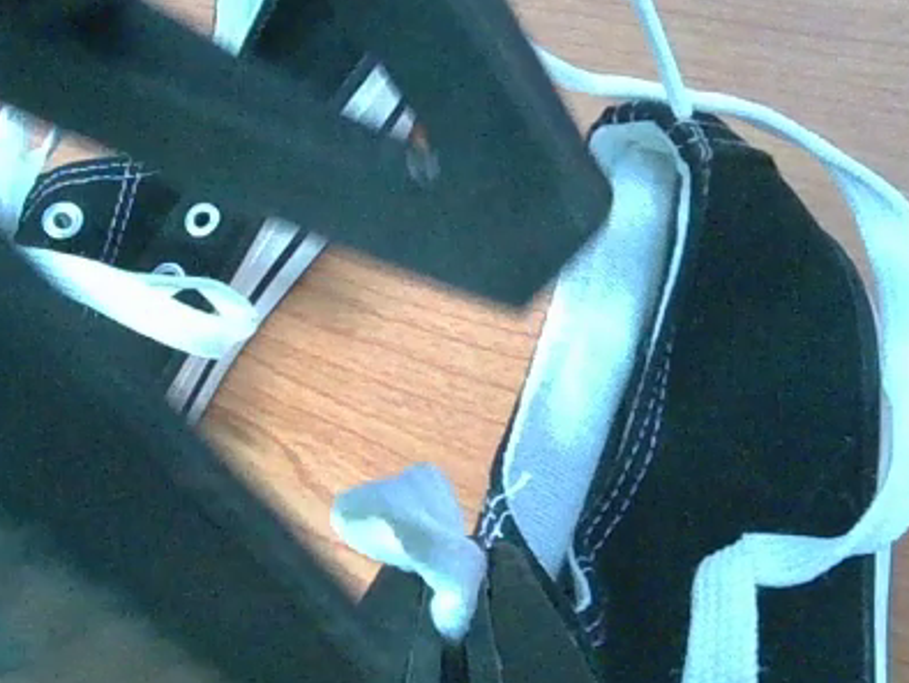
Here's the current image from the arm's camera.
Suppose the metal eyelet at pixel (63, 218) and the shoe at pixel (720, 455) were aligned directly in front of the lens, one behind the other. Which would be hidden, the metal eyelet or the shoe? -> The metal eyelet
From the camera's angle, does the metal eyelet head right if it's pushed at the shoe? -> Yes
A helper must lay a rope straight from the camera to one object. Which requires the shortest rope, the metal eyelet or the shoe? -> The shoe
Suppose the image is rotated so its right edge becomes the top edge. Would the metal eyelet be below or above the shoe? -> Below
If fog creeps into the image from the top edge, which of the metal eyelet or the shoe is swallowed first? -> The metal eyelet
